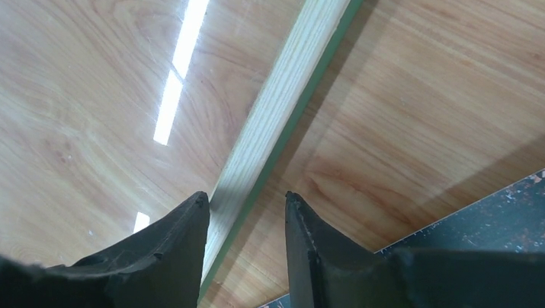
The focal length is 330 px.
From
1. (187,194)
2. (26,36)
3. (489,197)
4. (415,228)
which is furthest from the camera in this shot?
(26,36)

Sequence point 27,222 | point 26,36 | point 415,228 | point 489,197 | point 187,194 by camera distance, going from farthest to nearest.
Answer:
1. point 27,222
2. point 26,36
3. point 187,194
4. point 415,228
5. point 489,197

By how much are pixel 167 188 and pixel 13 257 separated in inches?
6.60

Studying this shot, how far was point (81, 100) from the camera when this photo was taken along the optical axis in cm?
19.2

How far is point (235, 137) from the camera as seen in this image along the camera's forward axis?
0.161 meters

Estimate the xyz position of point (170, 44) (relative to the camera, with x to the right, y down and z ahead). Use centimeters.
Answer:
(-5.2, -5.6, 16.5)

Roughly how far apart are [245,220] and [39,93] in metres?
0.159

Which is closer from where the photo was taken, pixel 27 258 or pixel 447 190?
pixel 447 190

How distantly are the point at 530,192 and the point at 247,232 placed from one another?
117mm

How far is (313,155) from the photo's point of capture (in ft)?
0.492

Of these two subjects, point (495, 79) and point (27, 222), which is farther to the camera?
point (27, 222)

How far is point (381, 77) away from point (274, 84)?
4.4 centimetres

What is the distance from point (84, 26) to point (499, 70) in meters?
0.203

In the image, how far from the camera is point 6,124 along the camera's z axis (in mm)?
219

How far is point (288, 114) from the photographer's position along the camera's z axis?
0.455 ft

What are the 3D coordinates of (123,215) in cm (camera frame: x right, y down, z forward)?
(-9.1, 3.8, 19.5)

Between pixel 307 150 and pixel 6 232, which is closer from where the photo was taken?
pixel 307 150

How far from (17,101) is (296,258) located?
0.224m

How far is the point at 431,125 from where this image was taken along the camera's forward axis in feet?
0.435

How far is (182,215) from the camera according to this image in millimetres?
109

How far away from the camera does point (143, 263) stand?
69mm

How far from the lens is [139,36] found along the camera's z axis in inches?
6.71

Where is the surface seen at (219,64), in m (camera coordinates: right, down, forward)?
(-0.026, -0.043, 0.158)
